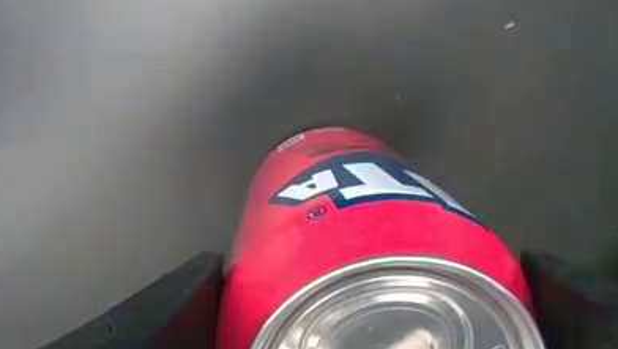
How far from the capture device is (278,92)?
0.193m

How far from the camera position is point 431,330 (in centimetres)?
8.2

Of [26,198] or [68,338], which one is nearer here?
[68,338]

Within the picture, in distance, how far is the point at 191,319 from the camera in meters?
0.085

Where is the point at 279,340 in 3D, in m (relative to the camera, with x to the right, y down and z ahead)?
(-0.005, 0.026, 0.080)

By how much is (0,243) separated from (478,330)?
0.196 metres

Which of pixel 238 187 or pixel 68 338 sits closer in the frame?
pixel 68 338

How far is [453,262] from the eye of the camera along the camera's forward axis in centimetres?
7.8

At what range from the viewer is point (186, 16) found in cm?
18.5

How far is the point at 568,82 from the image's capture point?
193 millimetres

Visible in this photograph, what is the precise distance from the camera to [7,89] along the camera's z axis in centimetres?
19.1

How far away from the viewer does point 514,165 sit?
0.201 m

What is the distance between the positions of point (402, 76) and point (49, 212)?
0.147 m

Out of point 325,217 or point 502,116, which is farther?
point 502,116

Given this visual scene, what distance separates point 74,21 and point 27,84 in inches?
1.18

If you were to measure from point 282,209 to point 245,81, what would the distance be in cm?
9.9

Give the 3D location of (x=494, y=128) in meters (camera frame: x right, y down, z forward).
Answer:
(0.072, -0.018, 0.197)

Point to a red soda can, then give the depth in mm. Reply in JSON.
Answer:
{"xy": [366, 228], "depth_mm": 83}
